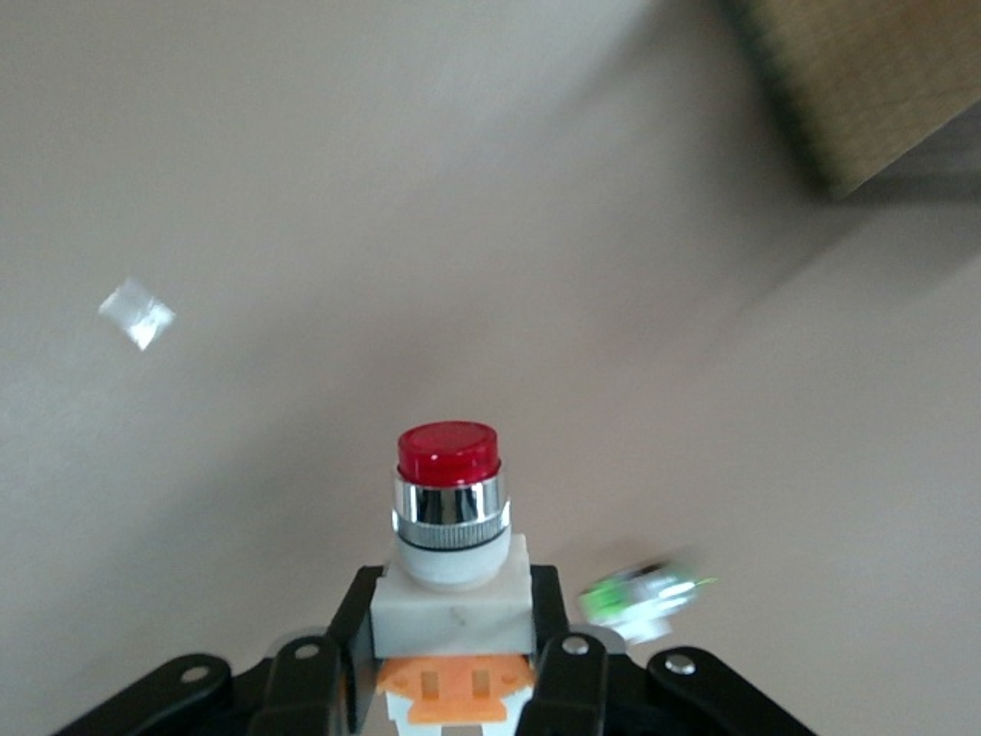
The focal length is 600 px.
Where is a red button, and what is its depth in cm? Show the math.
Location: (445, 453)
Edge pixels: (399, 454), (497, 454)
Span in pixels = 497 - 399 = 98 px
Actual span: about 2.4 cm
Distance from the camera = focal length * actual span / span in pixels = 600 * 2.4 / 98 = 14.7 cm
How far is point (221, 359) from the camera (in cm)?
33.5
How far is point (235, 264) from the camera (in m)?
0.322
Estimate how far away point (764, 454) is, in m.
0.400
